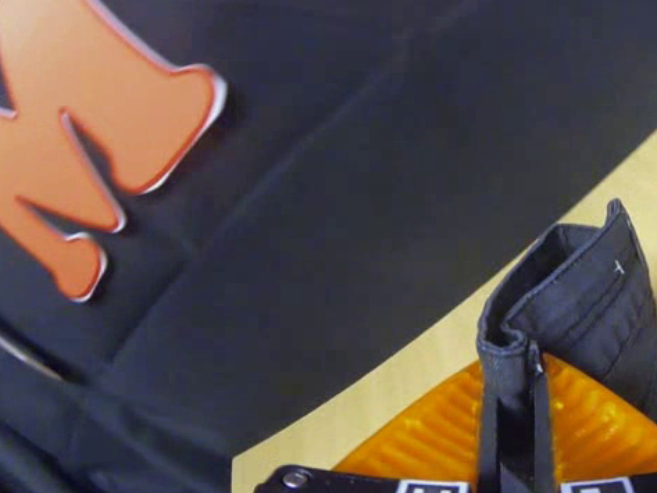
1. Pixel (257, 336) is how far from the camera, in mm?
Looks like 533 mm.
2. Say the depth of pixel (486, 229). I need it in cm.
47.4 cm.
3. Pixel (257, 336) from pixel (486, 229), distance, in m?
Somewhere around 0.311 m.
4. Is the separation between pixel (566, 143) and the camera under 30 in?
yes
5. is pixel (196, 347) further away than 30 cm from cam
yes
